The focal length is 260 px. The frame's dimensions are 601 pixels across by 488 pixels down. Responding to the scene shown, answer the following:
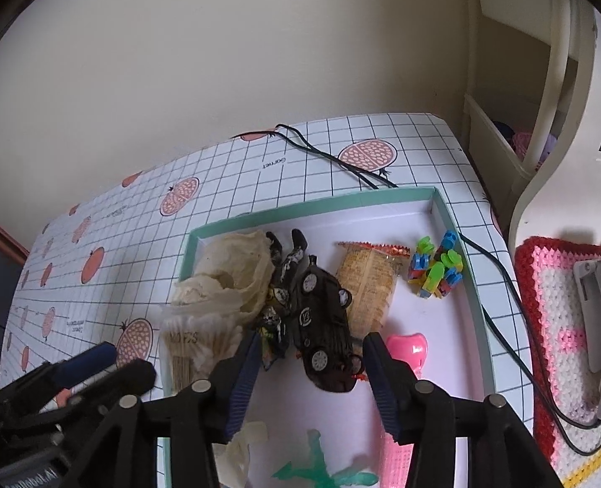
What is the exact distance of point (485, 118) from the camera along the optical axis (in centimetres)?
26.2

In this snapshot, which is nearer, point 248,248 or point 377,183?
point 248,248

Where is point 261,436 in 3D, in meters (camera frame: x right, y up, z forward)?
(-0.029, -0.133, 0.142)

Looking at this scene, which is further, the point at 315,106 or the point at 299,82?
the point at 315,106

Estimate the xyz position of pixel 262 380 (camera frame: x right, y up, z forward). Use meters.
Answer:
(-0.029, -0.100, 0.170)

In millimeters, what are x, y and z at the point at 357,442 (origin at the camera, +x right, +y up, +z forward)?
(37, -129, 129)

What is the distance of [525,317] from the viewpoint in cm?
13.8

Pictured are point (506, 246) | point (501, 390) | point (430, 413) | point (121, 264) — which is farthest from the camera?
point (121, 264)

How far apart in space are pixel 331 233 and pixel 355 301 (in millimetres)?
78

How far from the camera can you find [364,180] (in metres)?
0.253

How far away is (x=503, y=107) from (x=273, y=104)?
1.321 feet

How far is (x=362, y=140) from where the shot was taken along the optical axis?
0.296 metres

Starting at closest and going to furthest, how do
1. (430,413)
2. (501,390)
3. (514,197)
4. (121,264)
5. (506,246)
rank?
1. (430,413)
2. (501,390)
3. (506,246)
4. (514,197)
5. (121,264)

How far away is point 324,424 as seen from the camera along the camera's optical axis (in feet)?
0.464

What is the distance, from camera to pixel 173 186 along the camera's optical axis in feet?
1.166

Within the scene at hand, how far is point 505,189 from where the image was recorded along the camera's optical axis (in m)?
0.254

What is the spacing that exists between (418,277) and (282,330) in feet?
0.326

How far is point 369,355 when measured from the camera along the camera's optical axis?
93mm

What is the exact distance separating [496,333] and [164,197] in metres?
0.427

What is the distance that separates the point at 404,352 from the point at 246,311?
10.0 centimetres

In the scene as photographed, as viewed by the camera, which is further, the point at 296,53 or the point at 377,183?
the point at 296,53

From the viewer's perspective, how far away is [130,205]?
0.373 m

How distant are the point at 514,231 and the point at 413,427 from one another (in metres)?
0.206
